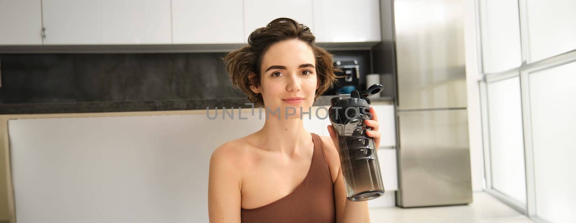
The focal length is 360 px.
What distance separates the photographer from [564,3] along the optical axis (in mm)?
1781

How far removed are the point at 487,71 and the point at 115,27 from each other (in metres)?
2.95

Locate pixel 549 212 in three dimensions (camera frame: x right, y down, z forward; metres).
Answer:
(1.51, 0.59, 2.08)

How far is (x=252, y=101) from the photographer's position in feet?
4.28

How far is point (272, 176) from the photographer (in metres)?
1.14

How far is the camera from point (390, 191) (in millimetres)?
2523

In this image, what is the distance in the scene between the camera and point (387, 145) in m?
2.45

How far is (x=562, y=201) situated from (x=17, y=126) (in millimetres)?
2828

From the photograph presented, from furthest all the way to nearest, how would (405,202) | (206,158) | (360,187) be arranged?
(405,202)
(206,158)
(360,187)

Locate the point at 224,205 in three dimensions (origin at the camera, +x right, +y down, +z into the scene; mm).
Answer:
(-186, 275, 1047)

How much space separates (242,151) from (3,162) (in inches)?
54.4

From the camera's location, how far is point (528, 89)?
85.5 inches

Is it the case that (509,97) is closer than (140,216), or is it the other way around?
(140,216)

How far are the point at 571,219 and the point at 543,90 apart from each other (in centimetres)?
70

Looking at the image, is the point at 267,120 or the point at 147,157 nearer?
the point at 267,120

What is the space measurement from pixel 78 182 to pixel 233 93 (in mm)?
1521

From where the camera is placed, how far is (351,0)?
9.01ft

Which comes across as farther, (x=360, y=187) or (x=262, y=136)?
(x=262, y=136)

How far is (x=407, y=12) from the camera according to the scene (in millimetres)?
2475

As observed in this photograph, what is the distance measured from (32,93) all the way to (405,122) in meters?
2.91

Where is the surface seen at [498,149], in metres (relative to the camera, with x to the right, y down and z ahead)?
(1.74, 0.31, 2.98)

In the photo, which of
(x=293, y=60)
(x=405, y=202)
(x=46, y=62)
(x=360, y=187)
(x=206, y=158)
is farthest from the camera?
(x=46, y=62)

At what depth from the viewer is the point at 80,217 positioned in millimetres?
1729
